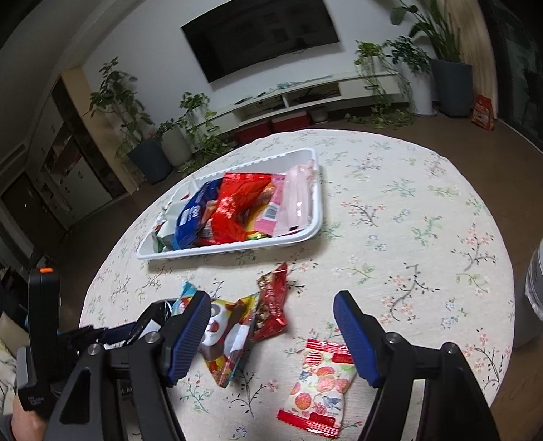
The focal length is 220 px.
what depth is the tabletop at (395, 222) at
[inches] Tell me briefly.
Looking through the camera, the tabletop at (395, 222) is about 7.7 in away.
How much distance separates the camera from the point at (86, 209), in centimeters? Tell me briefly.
Measured from the camera, the point at (86, 209) is 287.4 cm away.
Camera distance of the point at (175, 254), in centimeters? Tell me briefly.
From the viewpoint of this photo, the point at (175, 254) is 25.8 cm away.
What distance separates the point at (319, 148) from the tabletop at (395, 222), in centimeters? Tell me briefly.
The tabletop at (395, 222) lies at a distance from the point at (319, 148) of about 23.3 cm.
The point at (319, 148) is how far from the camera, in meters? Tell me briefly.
The distance from the camera to the point at (319, 148) is 0.383 m.
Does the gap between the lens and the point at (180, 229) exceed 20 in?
nope
